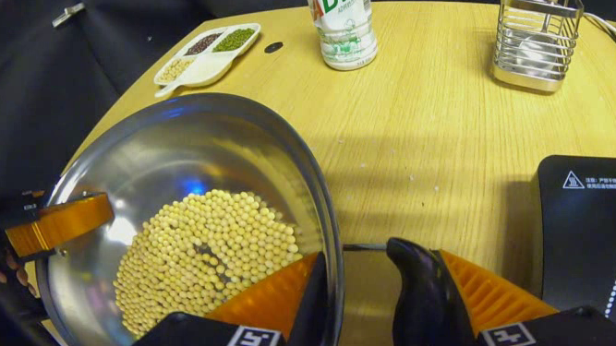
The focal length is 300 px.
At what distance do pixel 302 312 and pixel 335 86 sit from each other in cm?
26.4

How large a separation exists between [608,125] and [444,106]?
0.169m

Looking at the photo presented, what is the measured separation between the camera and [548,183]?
121mm

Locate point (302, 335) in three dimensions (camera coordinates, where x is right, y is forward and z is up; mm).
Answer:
(-5, 81, -59)

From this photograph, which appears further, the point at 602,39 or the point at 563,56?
the point at 602,39

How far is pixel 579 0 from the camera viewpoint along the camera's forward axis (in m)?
0.130

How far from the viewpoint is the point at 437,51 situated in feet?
0.961

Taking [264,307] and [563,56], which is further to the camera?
[563,56]

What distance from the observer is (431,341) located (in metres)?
0.083

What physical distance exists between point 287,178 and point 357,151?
0.250ft

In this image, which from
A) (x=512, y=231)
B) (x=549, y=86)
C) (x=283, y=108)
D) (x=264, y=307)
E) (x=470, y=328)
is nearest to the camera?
(x=470, y=328)

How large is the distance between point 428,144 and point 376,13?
306 millimetres

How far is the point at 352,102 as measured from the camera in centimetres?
28.0

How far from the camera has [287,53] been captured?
0.376m

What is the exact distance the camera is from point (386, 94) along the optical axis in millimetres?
272

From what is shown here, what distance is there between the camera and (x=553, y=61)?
0.181 m

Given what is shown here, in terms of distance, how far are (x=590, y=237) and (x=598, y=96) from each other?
0.707 ft

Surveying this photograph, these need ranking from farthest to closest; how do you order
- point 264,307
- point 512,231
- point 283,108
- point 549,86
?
point 283,108
point 549,86
point 512,231
point 264,307

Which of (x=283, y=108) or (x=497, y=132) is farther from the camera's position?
(x=283, y=108)

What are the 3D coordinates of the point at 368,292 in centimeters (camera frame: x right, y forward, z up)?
(3.3, 17.2, -8.7)

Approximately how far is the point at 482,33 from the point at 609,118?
8.29 inches

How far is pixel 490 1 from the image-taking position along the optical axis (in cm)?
40.1

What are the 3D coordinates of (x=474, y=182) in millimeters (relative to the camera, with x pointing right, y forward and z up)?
(119, 191, -11)
